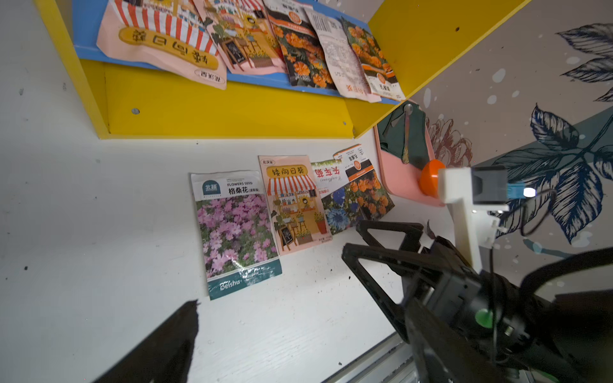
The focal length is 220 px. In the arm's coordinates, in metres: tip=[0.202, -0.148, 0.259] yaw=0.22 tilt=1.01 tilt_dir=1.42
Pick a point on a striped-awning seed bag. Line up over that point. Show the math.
Striped-awning seed bag: pixel (154, 32)
Where the gripper would land: (211, 299)
Offset right in the picture ≈ -0.116 m
Offset up in the picture ≈ 0.230 m
Picture right, in the arm's axes = (cos(yaw), sin(yaw)) = (cos(0.22), sin(0.22)) = (0.976, 0.218)
Picture up, in the arm's axes = (-sin(yaw), cos(yaw)) = (-0.218, 0.976)
Move = offset right · picture right + offset up · picture up = -0.116 · (0.976, 0.218) + 0.230 · (-0.218, 0.976) = (-0.163, 0.199) m
New position = tip + move = (0.202, -0.148) + (-0.163, 0.199) = (0.039, 0.051) m
Length of the move = √((-0.163)² + 0.199²) = 0.257 m
Lined up before moving (within 0.02 m)? 0.257 ≥ 0.02, so no
